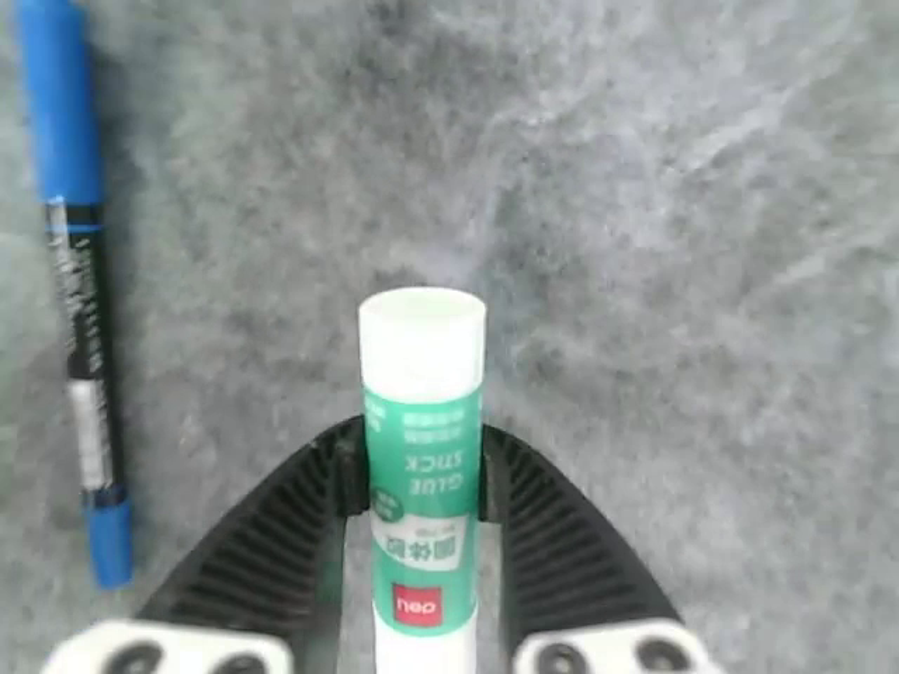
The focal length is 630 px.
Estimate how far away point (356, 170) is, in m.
0.14
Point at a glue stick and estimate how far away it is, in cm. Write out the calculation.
Pixel: (423, 499)
Opposite edges: (371, 480), (478, 480)
Size in the image = 478 - 371 = 107 px
True size ~ 2.0 cm
Distance from the camera = focal length * true size / size in the image = 630 * 2.0 / 107 = 11.8 cm
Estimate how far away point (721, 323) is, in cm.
15.3
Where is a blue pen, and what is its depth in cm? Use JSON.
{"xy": [51, 24], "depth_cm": 12.5}
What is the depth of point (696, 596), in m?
0.17
